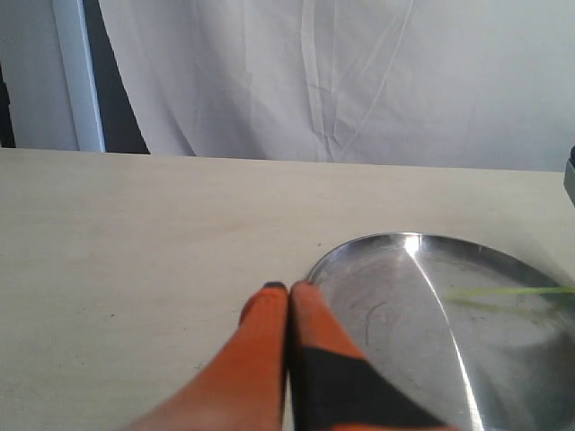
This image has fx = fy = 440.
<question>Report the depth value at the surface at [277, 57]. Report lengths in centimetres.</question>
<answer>77.0 centimetres.</answer>
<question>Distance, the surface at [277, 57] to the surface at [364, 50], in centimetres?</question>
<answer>15.0 centimetres.</answer>
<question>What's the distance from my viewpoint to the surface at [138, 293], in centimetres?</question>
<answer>40.9 centimetres.</answer>
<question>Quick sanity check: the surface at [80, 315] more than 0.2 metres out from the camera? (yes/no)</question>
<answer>Yes.</answer>
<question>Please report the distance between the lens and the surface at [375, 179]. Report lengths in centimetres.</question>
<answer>65.5 centimetres.</answer>
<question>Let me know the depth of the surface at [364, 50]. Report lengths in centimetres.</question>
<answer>76.2 centimetres.</answer>
